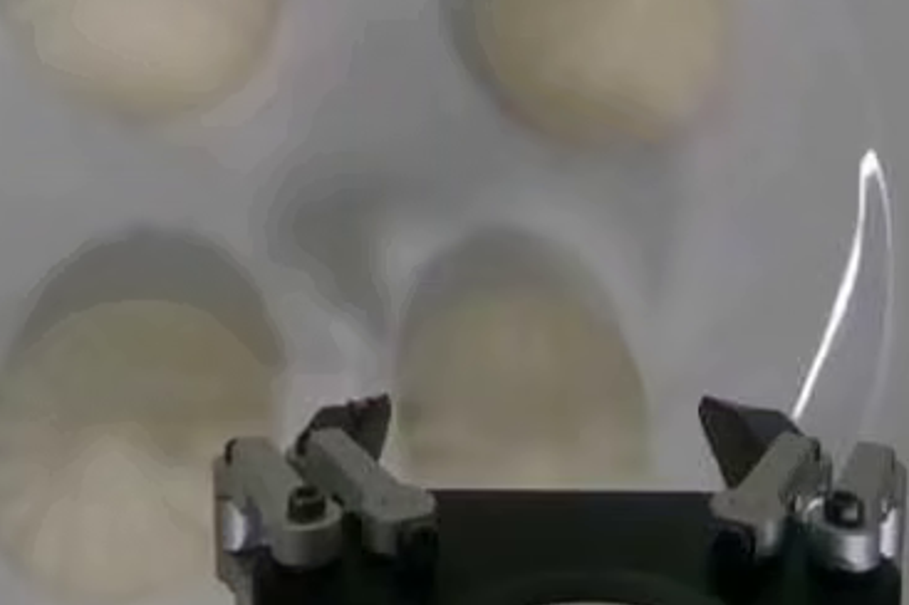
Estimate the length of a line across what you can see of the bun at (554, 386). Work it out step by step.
Actual size ≈ 7.9 cm
Endpoints: (400, 386), (640, 386)
Size in the image = 640 − 400 = 240 px
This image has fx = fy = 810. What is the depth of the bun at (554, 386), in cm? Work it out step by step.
Depth = focal length × actual size / size in the image = 810 × 7.9 / 240 = 26.7 cm
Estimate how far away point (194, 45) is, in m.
0.254
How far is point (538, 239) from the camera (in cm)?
27.2
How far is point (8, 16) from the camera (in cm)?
23.7
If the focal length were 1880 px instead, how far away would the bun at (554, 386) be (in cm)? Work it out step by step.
Depth = focal length × actual size / size in the image = 1880 × 7.9 / 240 = 61.9 cm
